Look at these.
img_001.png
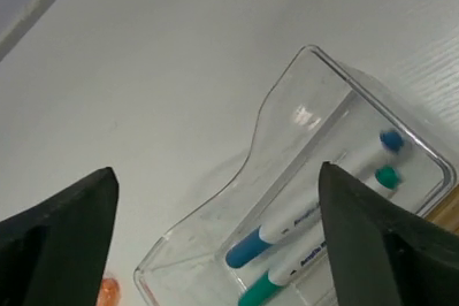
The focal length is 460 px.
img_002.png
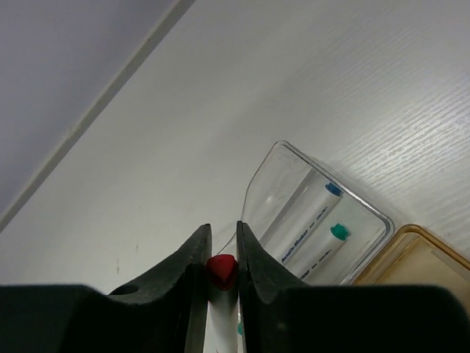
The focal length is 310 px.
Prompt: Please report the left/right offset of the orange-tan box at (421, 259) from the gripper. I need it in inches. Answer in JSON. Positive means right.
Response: {"right_in": 4.8}

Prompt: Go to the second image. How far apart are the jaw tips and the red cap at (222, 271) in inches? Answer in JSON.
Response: {"value_in": 1.5}

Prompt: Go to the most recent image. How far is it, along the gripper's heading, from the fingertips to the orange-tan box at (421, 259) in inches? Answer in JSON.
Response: {"value_in": 0.4}

